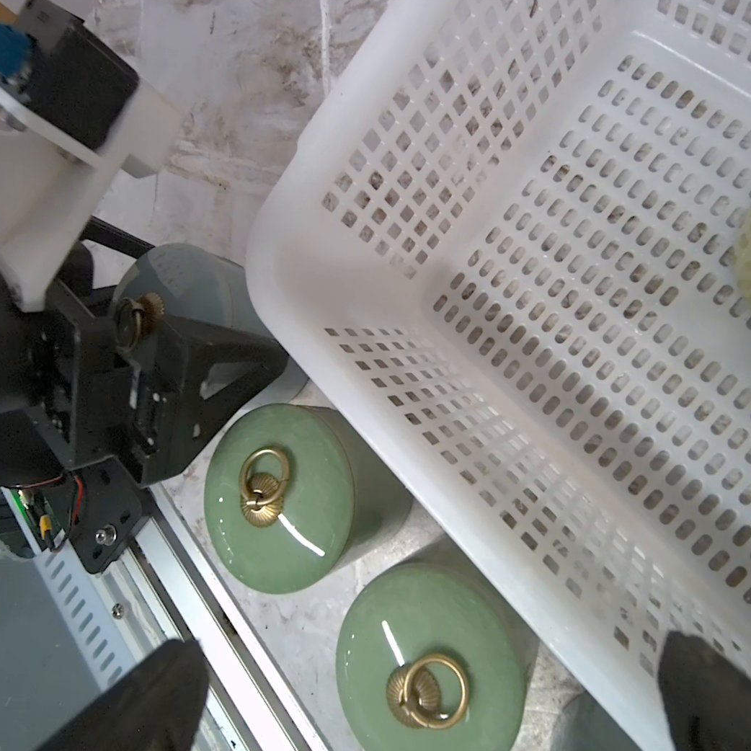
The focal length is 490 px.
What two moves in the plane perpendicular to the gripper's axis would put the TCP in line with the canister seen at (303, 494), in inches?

2.3 inches left and 1.7 inches down

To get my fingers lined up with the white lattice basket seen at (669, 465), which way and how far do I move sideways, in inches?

4.6 inches right

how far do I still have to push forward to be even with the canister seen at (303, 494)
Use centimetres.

10.3 centimetres

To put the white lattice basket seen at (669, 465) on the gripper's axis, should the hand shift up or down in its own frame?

down

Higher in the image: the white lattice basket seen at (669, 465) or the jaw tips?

the white lattice basket seen at (669, 465)

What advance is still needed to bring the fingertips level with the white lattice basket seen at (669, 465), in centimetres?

14.0 centimetres

